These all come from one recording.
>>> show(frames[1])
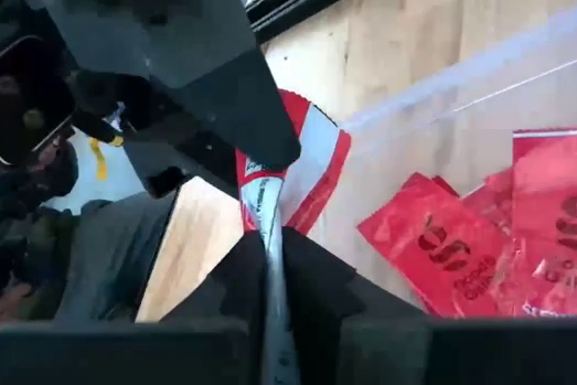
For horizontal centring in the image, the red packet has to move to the left.
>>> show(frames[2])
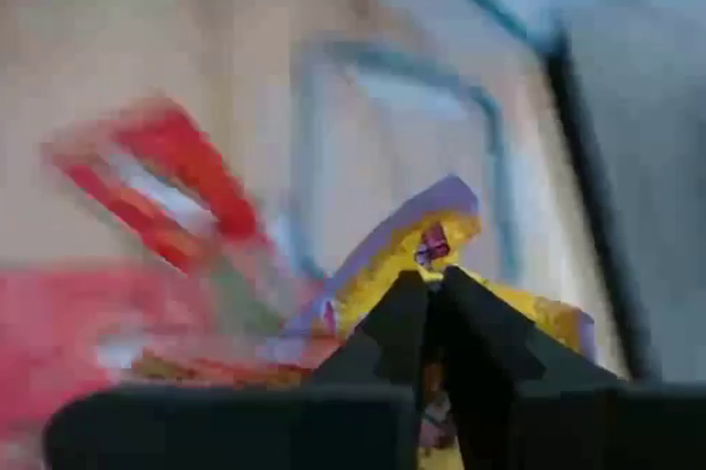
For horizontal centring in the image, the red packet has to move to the right.
